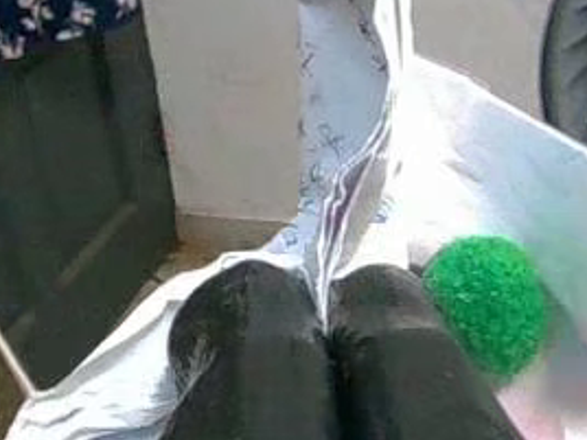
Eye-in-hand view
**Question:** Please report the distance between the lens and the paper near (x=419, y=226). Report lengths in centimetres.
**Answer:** 12.3 cm.

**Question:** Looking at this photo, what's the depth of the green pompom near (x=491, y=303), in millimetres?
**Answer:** 115 mm.

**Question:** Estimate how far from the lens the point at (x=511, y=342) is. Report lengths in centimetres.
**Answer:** 11.6 cm.

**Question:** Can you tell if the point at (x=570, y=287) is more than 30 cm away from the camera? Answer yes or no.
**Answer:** No.

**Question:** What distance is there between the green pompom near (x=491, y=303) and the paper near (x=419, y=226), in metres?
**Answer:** 0.015 m.

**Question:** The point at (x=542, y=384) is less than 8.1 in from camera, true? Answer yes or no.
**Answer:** Yes.

